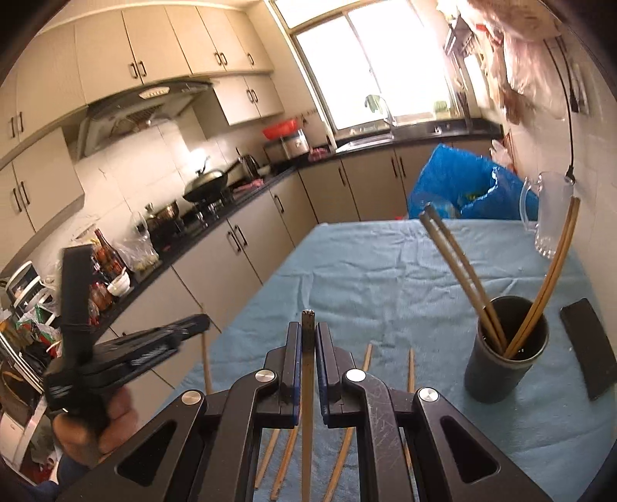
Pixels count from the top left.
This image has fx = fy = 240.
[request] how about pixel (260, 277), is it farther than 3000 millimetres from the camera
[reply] No.
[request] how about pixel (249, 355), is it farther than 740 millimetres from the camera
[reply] No.
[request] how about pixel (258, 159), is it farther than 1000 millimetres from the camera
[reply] Yes.
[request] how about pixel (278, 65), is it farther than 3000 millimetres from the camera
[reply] No.
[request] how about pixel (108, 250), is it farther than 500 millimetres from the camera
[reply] Yes.
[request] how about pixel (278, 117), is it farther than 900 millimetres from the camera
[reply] Yes.
